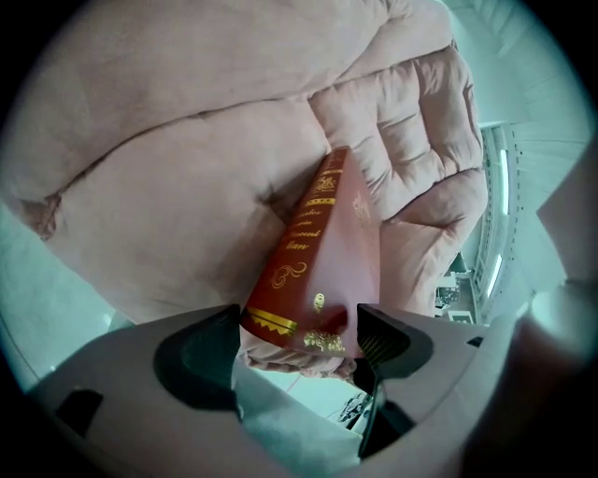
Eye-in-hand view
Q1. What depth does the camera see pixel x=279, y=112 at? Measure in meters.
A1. ~0.139 meters

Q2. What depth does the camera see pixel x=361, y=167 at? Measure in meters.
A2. ~0.278 meters

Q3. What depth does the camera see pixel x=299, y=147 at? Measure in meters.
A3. ~0.169 meters

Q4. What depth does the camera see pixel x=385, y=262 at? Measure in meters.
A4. ~0.279 meters

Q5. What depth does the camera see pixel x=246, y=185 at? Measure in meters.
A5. ~0.119 meters

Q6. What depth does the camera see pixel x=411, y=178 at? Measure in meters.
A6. ~0.293 meters

